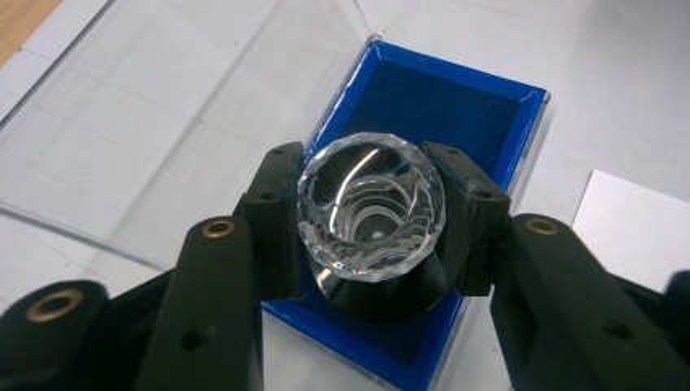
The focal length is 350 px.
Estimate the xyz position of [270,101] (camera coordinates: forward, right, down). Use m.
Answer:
(0.188, -0.040, -0.050)

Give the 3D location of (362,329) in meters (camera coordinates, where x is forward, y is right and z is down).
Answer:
(0.128, 0.006, 0.049)

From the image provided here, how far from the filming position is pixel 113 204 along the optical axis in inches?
7.06

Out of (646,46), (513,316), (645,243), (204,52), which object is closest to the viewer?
(513,316)

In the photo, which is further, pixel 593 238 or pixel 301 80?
pixel 301 80

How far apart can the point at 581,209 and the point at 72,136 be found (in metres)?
0.262

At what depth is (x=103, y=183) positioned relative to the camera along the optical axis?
0.607 feet

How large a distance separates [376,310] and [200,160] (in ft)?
0.410

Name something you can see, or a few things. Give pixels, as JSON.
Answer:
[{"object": "faceted clear stamp", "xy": [371, 214]}]

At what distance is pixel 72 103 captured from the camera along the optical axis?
208 mm

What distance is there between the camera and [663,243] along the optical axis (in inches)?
5.42

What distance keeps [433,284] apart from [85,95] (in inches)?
8.94

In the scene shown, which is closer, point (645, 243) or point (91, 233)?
point (645, 243)

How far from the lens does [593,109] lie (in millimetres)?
161

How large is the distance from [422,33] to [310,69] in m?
0.064

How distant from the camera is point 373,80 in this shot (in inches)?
6.51

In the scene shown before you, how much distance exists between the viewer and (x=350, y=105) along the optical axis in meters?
0.161

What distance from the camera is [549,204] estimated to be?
149mm
